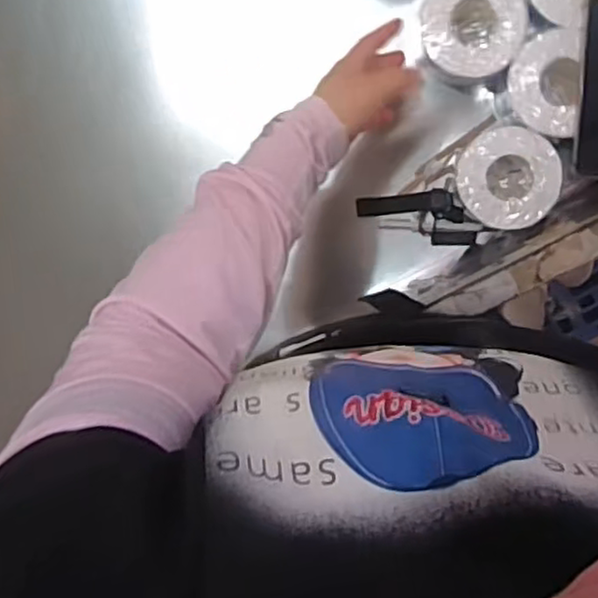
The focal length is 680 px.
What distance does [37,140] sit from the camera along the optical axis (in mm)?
883

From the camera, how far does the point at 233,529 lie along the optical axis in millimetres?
240

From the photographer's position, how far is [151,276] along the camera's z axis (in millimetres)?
427

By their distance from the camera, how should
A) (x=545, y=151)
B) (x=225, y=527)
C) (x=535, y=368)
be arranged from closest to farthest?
(x=225, y=527)
(x=535, y=368)
(x=545, y=151)

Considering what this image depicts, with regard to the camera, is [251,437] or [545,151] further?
[545,151]

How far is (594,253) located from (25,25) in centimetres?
69.6

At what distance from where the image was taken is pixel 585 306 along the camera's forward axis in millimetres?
1344

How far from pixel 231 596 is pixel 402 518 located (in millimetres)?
68

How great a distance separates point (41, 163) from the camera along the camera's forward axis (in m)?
0.899

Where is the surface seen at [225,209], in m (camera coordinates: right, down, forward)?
(-0.047, -0.060, 0.451)

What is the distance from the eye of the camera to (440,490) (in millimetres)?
257

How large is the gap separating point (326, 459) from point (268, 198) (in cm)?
23.6

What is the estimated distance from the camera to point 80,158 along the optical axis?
2.908 ft

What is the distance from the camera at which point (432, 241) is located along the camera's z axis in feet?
2.418

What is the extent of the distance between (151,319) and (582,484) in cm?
25.3

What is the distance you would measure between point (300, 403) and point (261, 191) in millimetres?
213

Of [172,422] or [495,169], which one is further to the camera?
[495,169]

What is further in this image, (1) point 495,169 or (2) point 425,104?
(2) point 425,104

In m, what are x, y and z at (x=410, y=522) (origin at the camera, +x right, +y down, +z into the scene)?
(0.042, 0.081, 0.258)

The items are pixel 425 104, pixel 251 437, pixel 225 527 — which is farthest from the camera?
pixel 425 104

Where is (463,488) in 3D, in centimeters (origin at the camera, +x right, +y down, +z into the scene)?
(6.1, 6.8, 25.3)

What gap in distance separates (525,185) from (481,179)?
0.135 feet

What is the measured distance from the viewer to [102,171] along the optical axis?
89.0 cm
